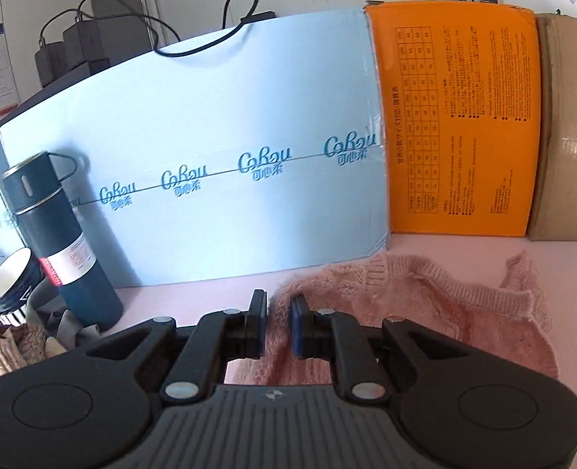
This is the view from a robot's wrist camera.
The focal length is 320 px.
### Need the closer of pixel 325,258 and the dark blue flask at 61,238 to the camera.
the dark blue flask at 61,238

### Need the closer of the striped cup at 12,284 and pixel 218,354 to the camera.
pixel 218,354

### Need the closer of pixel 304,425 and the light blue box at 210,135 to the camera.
pixel 304,425

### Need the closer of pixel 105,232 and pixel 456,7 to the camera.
pixel 456,7

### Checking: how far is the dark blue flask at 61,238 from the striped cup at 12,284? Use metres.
0.145 metres

